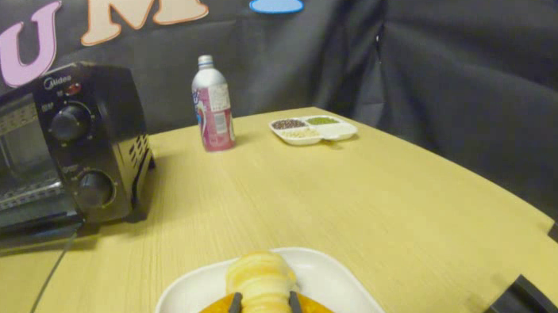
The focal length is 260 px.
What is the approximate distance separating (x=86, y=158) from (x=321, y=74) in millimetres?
723

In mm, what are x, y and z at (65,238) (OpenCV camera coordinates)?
(-237, 92, 201)

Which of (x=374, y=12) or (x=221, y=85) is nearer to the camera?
(x=221, y=85)

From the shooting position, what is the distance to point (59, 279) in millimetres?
159

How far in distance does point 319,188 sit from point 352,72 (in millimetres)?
665

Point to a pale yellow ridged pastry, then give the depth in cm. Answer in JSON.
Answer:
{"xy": [261, 303], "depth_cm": 11.1}

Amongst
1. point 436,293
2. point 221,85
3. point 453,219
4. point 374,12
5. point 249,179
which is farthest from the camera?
point 374,12

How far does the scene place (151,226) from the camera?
0.828ft

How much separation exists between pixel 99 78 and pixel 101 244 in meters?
0.201

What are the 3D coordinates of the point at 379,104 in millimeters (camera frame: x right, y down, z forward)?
(358, -222, 870)

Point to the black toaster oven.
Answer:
(47, 145)

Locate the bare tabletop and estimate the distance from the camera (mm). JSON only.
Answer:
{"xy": [309, 192], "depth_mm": 305}

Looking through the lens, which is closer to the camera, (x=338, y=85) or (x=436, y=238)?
(x=436, y=238)

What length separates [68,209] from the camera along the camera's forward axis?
0.725ft

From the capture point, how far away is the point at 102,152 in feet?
0.674

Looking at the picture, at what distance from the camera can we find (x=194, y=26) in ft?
1.992

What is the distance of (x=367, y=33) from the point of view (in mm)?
765

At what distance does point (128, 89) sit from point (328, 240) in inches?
13.40

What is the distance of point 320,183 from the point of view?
32.6cm

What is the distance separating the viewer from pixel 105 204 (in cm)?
21.8

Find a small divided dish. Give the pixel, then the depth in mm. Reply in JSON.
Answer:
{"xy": [313, 129], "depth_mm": 503}

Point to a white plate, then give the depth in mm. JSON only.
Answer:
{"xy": [344, 288], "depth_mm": 157}
